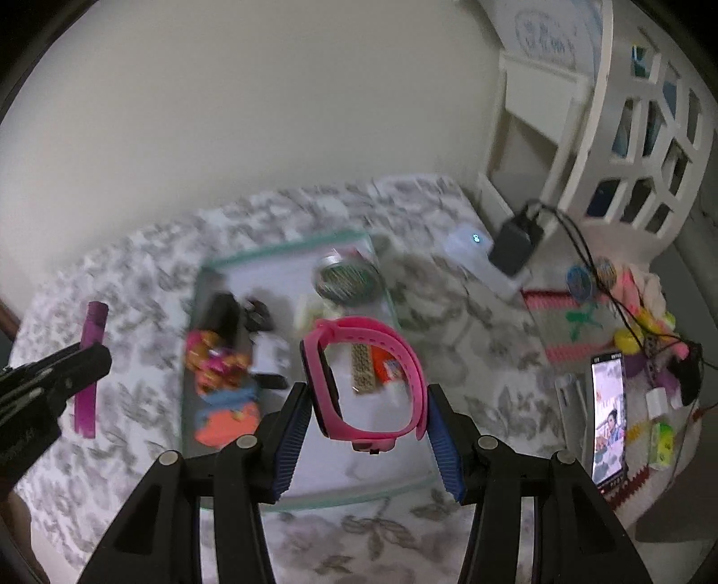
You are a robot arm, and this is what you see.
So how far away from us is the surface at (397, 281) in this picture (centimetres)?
Looking through the camera, the surface at (397, 281) is about 32.9 cm away.
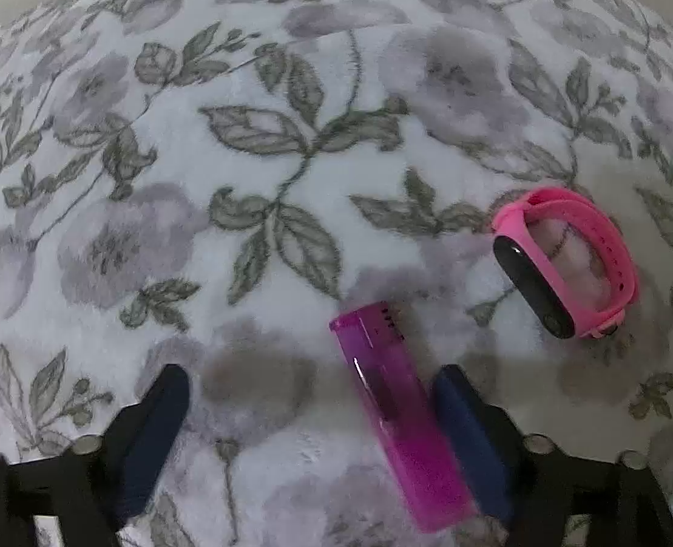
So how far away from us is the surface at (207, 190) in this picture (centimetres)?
Looking through the camera, the surface at (207, 190) is about 14.4 cm away.
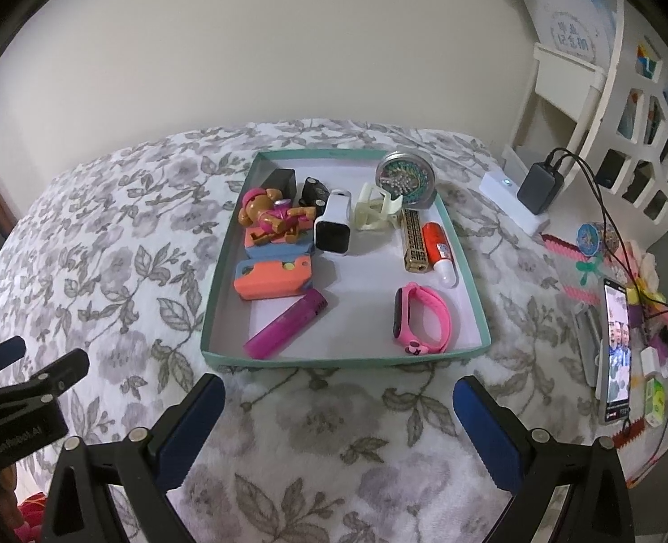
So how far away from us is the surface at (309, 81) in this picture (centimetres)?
Looking through the camera, the surface at (309, 81) is about 45.1 cm away.
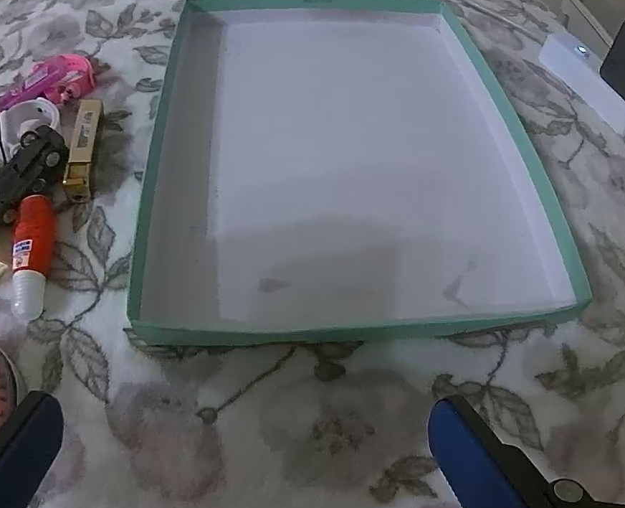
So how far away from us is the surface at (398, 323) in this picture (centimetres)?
Looking through the camera, the surface at (398, 323) is about 19.1 cm away.
